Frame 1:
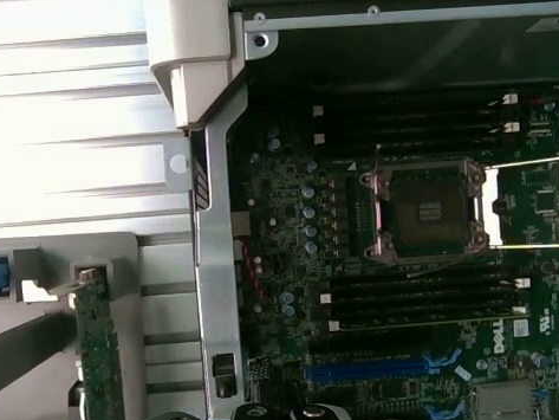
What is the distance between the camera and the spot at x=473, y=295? 14.1 in
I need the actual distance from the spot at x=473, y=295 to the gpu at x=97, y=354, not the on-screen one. 10.9 in
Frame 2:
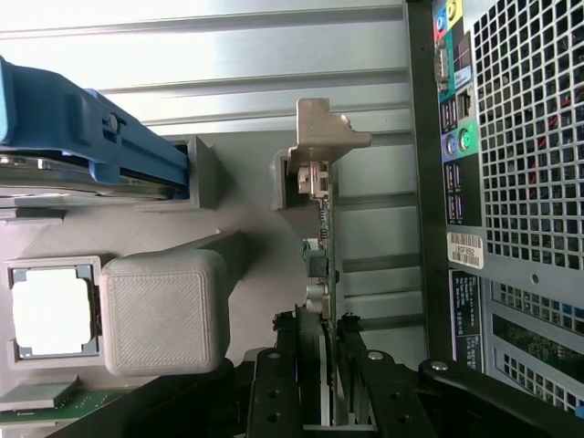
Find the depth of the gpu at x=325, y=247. 5.8 in
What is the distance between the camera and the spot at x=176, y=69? 8.9 in
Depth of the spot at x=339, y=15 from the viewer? 8.9 in
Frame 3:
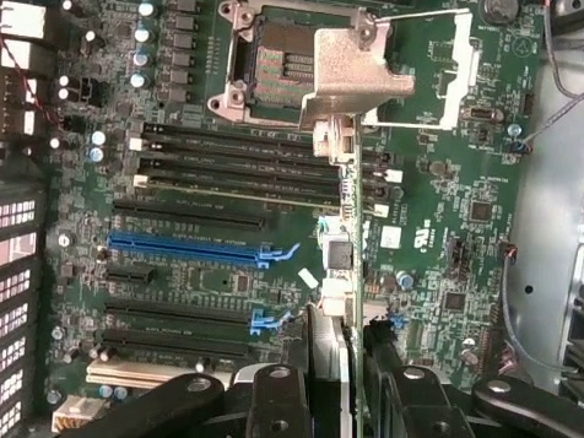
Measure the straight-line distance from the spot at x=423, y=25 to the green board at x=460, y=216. 4.6 in
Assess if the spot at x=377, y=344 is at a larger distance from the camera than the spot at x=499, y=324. nope
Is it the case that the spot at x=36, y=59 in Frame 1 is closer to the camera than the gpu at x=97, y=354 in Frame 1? nope
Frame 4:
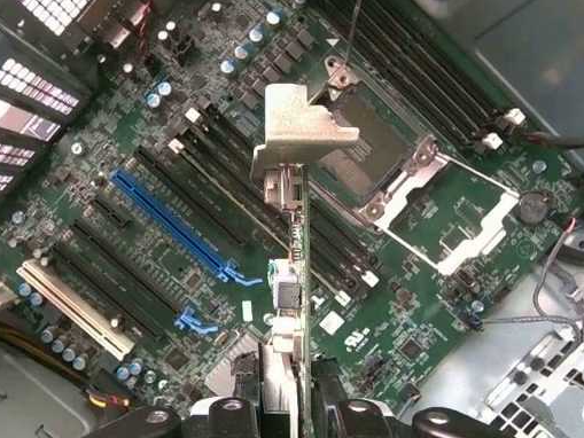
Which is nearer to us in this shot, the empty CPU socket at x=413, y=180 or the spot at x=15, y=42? the spot at x=15, y=42
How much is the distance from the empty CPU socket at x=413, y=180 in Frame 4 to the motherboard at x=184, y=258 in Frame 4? 6.1 in
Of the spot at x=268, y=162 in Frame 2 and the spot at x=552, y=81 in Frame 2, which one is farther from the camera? the spot at x=268, y=162 in Frame 2
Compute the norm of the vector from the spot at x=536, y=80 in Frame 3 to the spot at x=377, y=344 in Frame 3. 9.1 in
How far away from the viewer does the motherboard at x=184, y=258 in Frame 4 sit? 11.3 in
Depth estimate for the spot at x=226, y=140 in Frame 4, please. 11.2 in
